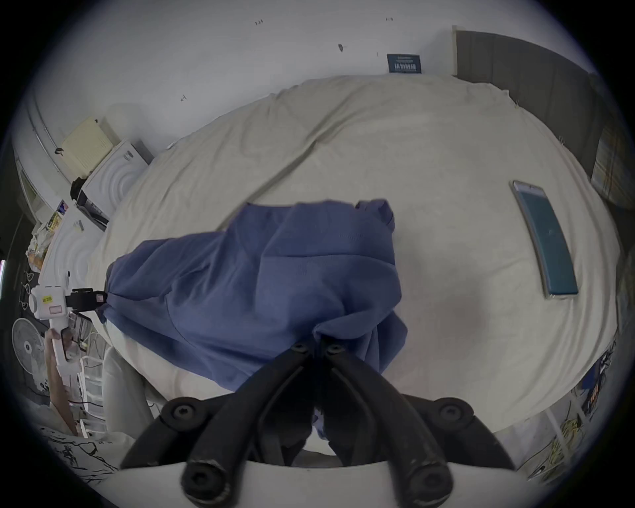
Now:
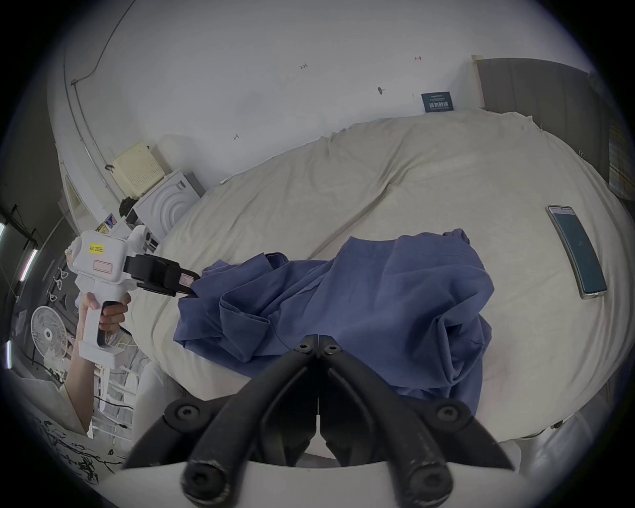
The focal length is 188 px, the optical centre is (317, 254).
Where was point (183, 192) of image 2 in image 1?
[130, 163]
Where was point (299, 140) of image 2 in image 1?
[248, 98]
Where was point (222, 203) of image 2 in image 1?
[162, 171]
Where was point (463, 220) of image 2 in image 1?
[395, 185]
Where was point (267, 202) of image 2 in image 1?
[197, 168]
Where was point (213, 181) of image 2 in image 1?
[161, 147]
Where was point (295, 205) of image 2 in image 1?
[220, 170]
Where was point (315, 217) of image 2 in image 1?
[234, 182]
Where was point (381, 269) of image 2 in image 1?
[267, 246]
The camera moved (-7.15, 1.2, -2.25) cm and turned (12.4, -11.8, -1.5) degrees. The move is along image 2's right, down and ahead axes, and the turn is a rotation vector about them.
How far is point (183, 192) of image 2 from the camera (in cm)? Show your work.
In image 1: (130, 163)
Lens distortion: too large to triangulate
Estimated depth ≈ 124.7 cm
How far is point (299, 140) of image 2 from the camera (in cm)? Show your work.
In image 1: (248, 98)
Lens distortion: too large to triangulate
Estimated depth ≈ 104.6 cm
